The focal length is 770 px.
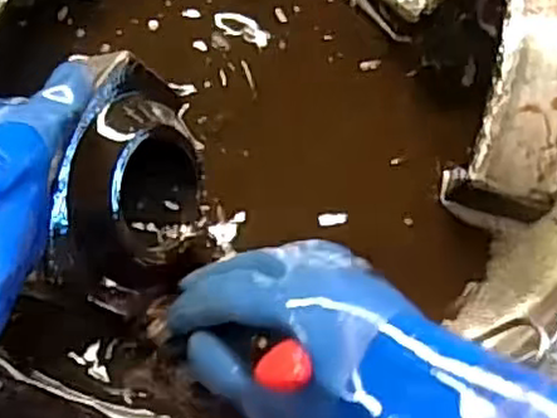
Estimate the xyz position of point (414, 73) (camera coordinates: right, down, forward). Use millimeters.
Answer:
(100, -102, 593)

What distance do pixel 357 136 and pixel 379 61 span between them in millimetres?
63

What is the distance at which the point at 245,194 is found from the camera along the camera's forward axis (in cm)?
54.3

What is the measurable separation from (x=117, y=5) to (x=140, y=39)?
32mm

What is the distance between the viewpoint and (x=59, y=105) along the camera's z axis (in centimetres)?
41.8

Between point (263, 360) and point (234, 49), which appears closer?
point (263, 360)

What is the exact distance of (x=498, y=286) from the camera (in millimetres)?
567

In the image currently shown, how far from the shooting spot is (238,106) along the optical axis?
558 mm

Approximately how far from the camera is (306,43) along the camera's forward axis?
1.892ft

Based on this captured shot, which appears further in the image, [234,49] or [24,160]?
[234,49]

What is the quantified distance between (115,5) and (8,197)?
237mm

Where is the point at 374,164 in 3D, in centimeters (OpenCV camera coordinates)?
(6.6, -3.3, 56.8)

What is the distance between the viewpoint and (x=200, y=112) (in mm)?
551

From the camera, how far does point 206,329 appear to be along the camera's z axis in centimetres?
44.4

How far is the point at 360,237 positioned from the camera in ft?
1.792

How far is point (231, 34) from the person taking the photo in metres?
0.567

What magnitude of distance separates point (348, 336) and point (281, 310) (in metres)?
0.041

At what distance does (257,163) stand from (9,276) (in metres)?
0.237

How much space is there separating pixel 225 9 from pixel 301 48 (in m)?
0.064

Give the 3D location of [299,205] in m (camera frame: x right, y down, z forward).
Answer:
(0.013, -0.003, 0.545)
